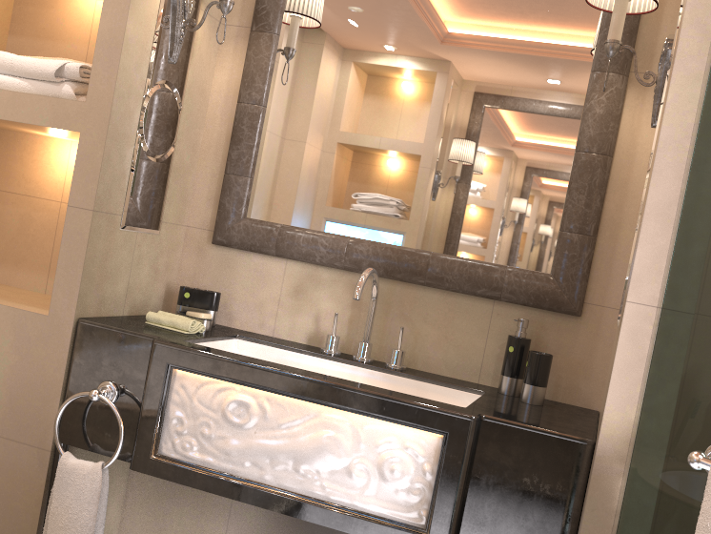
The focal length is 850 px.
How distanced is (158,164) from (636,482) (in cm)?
224

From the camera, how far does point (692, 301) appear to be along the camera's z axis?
355cm

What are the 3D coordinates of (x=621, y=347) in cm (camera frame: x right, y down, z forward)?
(50, 15, 157)

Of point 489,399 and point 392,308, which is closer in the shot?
point 489,399

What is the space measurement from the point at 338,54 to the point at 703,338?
2.20 m

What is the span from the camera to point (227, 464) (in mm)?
2041

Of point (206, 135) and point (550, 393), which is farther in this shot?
point (206, 135)

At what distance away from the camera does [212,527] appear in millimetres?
2529

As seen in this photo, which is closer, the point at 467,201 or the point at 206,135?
the point at 467,201

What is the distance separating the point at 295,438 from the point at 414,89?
1.07m

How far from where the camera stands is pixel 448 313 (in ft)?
7.94

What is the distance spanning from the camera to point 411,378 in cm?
231

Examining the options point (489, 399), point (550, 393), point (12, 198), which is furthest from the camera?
point (12, 198)

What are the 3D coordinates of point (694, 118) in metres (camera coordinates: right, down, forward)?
(0.62, -0.27, 1.55)

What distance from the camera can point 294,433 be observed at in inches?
78.6

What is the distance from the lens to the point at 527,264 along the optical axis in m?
2.34

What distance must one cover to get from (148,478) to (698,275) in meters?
2.39

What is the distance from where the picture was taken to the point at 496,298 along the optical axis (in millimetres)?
2357

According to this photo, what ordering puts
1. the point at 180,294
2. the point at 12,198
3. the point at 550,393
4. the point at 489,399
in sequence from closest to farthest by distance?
the point at 489,399, the point at 550,393, the point at 180,294, the point at 12,198

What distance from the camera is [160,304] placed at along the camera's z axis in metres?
2.61

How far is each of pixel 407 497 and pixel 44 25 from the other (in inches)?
73.9

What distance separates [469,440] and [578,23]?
3.95ft

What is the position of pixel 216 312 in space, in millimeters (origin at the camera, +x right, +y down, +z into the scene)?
(-417, 137, 2548)
